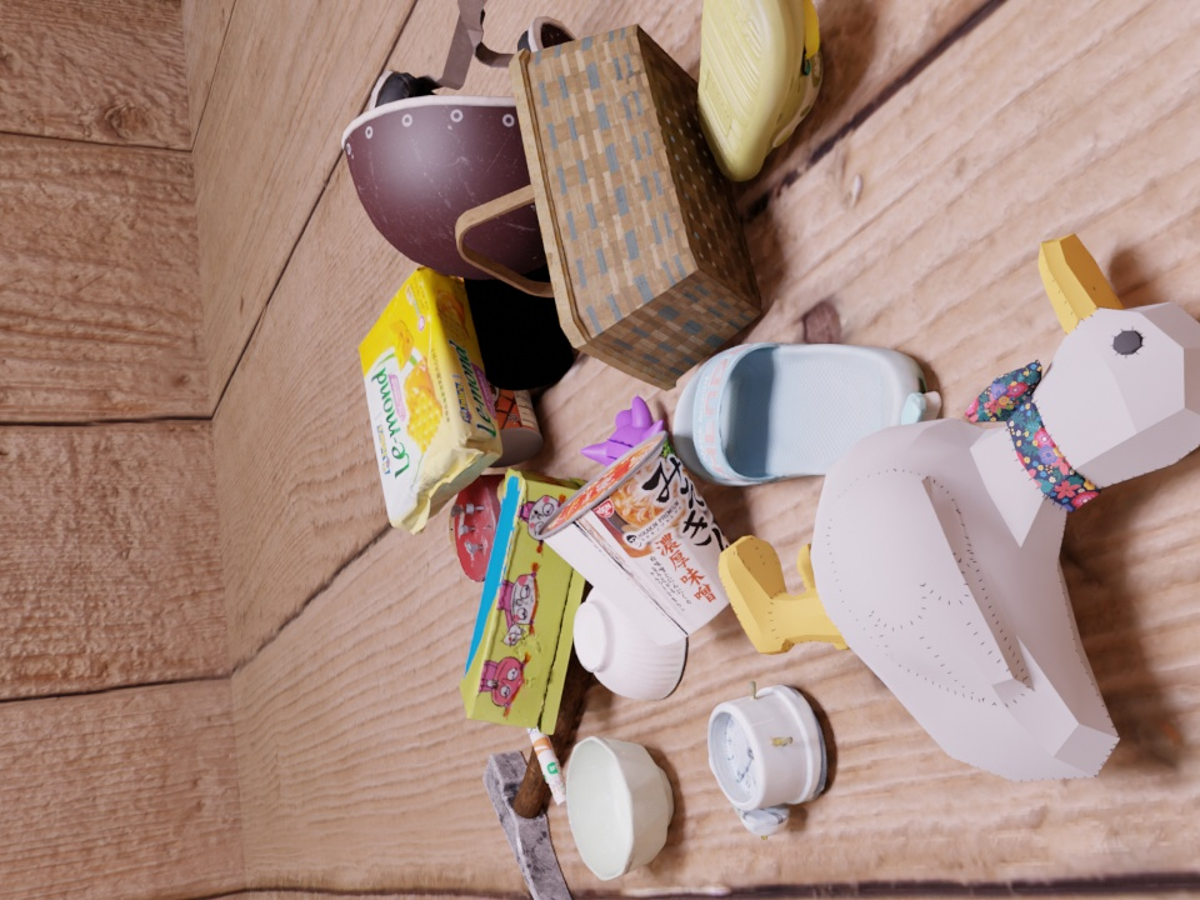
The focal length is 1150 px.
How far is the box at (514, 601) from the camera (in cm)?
104.3
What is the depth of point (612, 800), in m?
0.941
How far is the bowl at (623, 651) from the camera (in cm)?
97.6
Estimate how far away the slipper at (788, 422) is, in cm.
77.6
